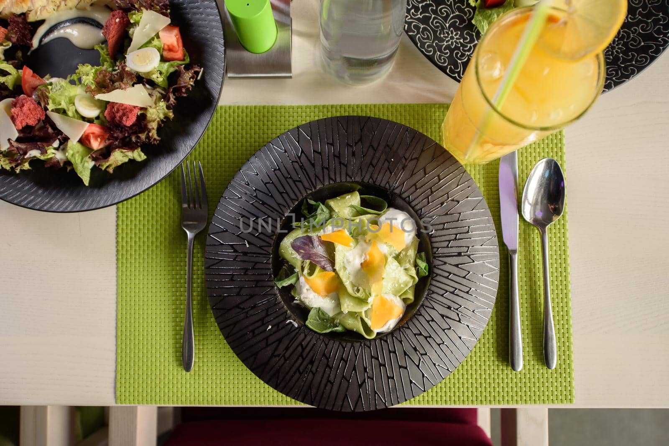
How do the silver spoon and the glass of orange juice at <527, 95> compare, which is closer to the camera?
The glass of orange juice.
Where along the depth axis is the silver knife, counting from the camera? A rough figure will do.
50 cm.
Set the gripper width for the glass of orange juice at <527, 95>: how wide is it? A rough figure will do.
9 cm.
In the real world, how wide is the black patterned plate at <343, 352>? A rough figure will do.
27 cm.
depth from camera for the silver fork
A rough figure will do.
50 cm.
What is the length of the silver spoon at its widest or tallest, whichever is longer? A rough figure will do.
20 cm.
how big is the silver fork lengthwise
A rough figure will do.
21 cm.
